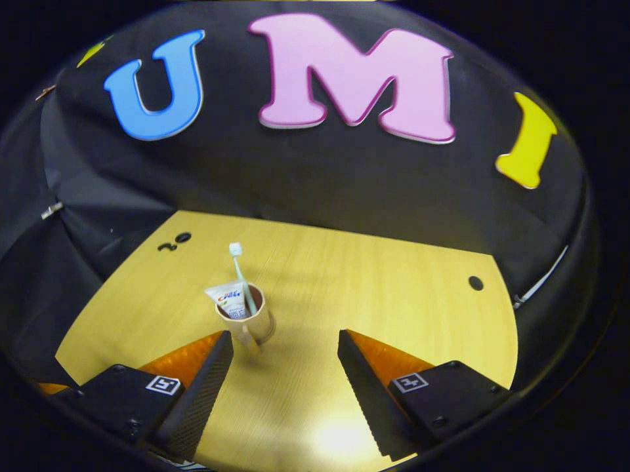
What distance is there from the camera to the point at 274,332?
348 mm

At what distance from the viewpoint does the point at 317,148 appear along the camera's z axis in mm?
383

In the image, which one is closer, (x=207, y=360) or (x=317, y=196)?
(x=207, y=360)

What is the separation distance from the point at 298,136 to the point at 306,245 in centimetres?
30.2

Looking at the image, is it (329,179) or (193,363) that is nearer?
(193,363)

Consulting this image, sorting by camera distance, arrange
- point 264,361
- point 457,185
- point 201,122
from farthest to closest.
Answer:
point 457,185
point 201,122
point 264,361

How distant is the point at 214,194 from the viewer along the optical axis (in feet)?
1.751

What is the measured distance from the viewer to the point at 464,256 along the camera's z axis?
1.702 feet

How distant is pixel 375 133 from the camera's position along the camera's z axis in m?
0.339

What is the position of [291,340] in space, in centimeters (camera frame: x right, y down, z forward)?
(-3.7, 21.4, 33.7)

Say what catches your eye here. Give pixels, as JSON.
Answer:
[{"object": "cup", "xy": [249, 321]}, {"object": "toothbrush", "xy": [241, 275]}, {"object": "toothpaste", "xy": [230, 300]}]

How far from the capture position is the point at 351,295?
0.425 m

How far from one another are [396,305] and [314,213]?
325 millimetres

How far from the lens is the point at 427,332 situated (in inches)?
13.54

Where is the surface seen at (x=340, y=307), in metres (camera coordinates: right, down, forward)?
(0.054, 0.160, 0.401)

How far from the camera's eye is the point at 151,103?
10.48 inches

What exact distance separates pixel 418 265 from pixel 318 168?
0.360 metres

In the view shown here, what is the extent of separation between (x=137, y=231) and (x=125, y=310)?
394mm
